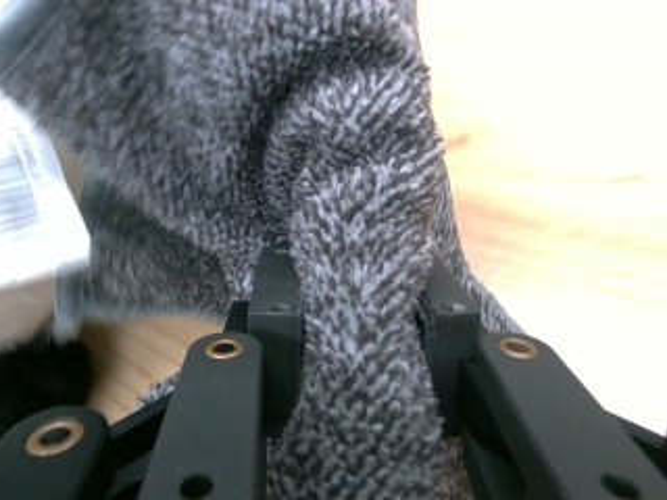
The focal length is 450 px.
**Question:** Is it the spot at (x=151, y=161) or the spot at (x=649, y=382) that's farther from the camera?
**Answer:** spot at (x=649, y=382)

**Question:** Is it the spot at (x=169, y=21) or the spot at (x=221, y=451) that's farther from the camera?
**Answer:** spot at (x=169, y=21)

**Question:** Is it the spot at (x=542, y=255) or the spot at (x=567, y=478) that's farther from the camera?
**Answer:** spot at (x=542, y=255)

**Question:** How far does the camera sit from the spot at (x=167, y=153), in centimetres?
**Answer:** 9.1

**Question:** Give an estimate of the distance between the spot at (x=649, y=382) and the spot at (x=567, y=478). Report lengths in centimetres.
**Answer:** 11.4

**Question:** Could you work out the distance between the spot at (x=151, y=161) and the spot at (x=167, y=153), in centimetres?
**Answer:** 0.4

